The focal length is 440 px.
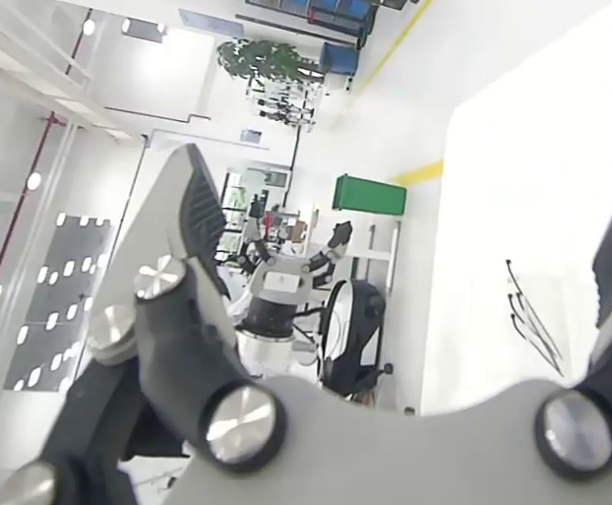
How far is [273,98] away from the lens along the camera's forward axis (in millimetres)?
5989

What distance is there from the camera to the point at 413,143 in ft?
9.806

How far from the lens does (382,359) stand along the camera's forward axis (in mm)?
3187

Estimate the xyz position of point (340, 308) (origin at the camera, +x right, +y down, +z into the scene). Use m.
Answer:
(0.270, 0.348, 3.302)

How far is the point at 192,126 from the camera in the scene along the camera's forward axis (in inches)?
258.18

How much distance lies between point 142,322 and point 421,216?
2725 millimetres

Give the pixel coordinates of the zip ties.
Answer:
(531, 320)

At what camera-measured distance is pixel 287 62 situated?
535.9 cm

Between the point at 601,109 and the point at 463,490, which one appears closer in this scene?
the point at 463,490

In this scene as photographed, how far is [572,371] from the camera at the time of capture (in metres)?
0.388

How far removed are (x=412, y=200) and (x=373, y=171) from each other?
111.9 cm

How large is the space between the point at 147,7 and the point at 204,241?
5822mm

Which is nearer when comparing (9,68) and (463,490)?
(463,490)

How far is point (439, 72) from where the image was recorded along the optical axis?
261.6cm

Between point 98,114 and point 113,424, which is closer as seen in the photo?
point 113,424

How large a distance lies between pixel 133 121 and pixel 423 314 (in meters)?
5.482

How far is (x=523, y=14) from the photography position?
163.2cm

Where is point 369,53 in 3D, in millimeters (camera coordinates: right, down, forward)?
(693, -2282, 4736)
